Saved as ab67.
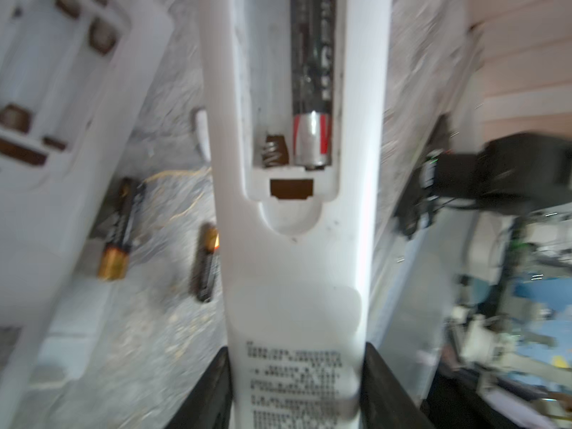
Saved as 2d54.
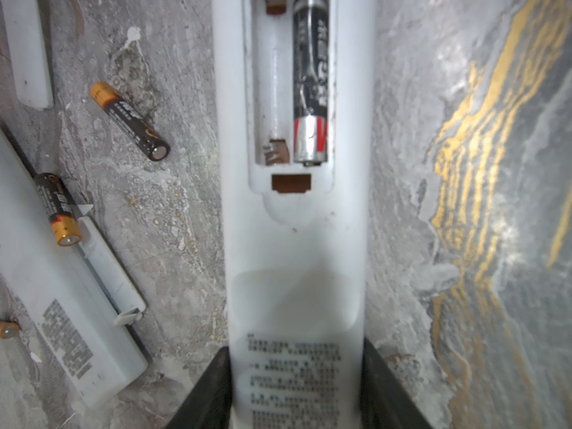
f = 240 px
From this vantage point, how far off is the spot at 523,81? About 6.7 centimeters.
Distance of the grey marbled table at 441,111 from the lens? About 7.5 centimeters.
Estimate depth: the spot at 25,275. About 13.5 centimeters.
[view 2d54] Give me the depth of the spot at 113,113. About 11.1 centimeters.
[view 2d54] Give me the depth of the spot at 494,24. About 6.8 centimeters.
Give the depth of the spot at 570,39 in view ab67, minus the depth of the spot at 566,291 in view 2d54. 33.3 centimeters.
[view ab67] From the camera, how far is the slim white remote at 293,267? About 7.2 centimeters.
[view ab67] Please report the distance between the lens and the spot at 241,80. About 6.5 centimeters.
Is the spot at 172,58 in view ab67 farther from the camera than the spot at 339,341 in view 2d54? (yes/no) Yes.
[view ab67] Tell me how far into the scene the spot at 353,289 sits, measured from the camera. About 7.2 centimeters.
